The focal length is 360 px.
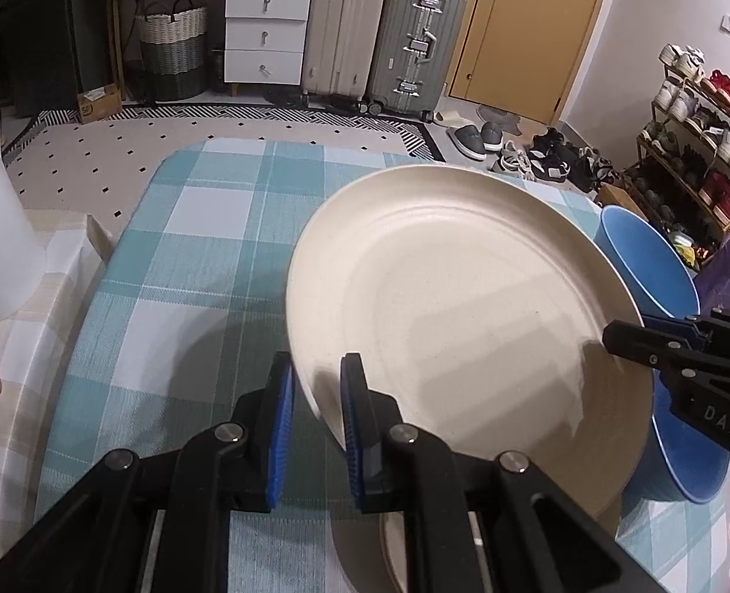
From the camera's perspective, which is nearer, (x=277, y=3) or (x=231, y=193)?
(x=231, y=193)

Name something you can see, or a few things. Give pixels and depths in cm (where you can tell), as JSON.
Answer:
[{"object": "checked tablecloth", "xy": [188, 265], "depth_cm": 32.1}, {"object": "large cream plate", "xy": [464, 305], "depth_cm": 19.6}, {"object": "shoe rack", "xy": [710, 157]}]

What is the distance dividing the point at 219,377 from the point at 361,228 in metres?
0.167

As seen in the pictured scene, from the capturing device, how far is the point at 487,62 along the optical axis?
222.4 cm

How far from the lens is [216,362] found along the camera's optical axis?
0.271 meters

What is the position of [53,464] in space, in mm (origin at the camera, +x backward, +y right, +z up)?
(-172, -230, -140)

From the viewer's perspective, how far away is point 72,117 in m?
1.385

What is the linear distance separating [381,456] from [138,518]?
0.056 meters

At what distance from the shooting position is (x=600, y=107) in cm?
220.2

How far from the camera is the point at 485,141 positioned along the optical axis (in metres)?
1.884

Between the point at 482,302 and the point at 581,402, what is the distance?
0.089 m

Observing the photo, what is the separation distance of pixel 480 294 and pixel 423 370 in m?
0.061

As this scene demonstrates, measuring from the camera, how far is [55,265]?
1.239 feet

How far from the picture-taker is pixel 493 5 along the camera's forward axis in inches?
72.38

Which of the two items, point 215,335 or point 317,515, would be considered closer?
point 317,515

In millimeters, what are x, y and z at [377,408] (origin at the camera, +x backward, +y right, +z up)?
(-93, 4, -30)

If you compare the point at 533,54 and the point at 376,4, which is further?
the point at 533,54

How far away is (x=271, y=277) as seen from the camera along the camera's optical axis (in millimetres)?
337
